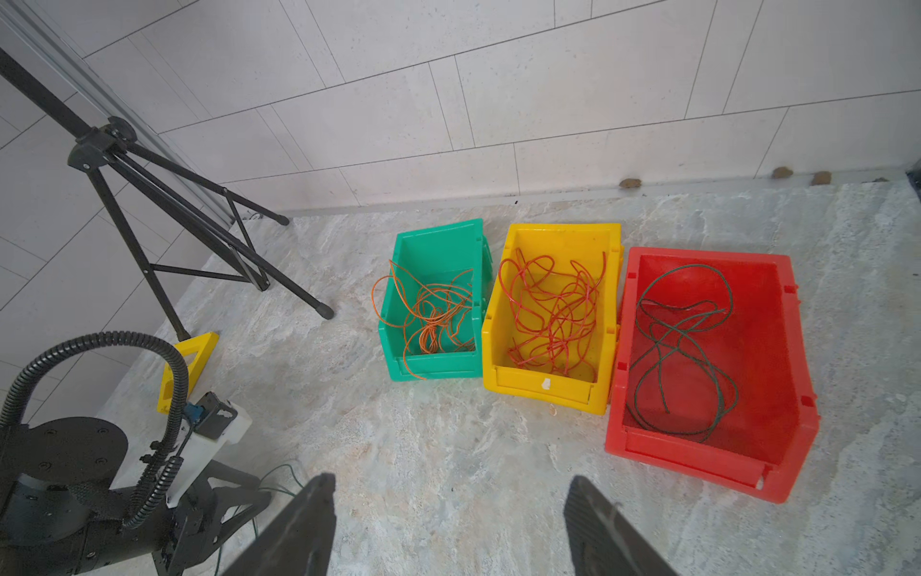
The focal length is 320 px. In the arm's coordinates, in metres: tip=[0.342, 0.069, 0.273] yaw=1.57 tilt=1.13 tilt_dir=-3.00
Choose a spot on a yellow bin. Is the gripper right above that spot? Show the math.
Yellow bin: at (577, 243)
Spot straight below the gripper: (533, 542)
Error right in the picture ~ 0.097 m
Error up in the picture ~ 0.263 m
Picture right, in the arm's axes = (cos(yaw), sin(yaw)) = (cos(1.57), sin(1.57)) = (0.001, 1.000)
Picture up, in the arm's axes = (-sin(yaw), cos(yaw)) = (-1.000, 0.001)
Move = error right * picture right + error up * picture up = 0.097 * (0.001, 1.000) + 0.263 * (-1.000, 0.001) = (-0.263, 0.097) m
New position = tip + move = (0.342, 0.069) + (-0.263, 0.097) = (0.079, 0.166) m
Distance to move = sqrt((-0.263)**2 + 0.097**2) = 0.280 m
Lined up (within 0.02 m)? 0.280 >= 0.02, so no
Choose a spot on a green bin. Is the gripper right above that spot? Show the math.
Green bin: at (436, 253)
Spot straight below the gripper: (533, 542)
Error right in the picture ~ -0.082 m
Error up in the picture ~ 0.314 m
Picture right, in the arm's axes = (cos(yaw), sin(yaw)) = (cos(1.57), sin(1.57)) = (0.001, 1.000)
Picture up, in the arm's axes = (-sin(yaw), cos(yaw)) = (-1.000, 0.001)
Move = error right * picture right + error up * picture up = -0.082 * (0.001, 1.000) + 0.314 * (-1.000, 0.001) = (-0.314, -0.082) m
New position = tip + move = (0.342, 0.069) + (-0.314, -0.082) = (0.028, -0.013) m
Distance to move = sqrt((-0.314)**2 + (-0.082)**2) = 0.325 m
Lined up (within 0.02 m)? 0.325 >= 0.02, so no
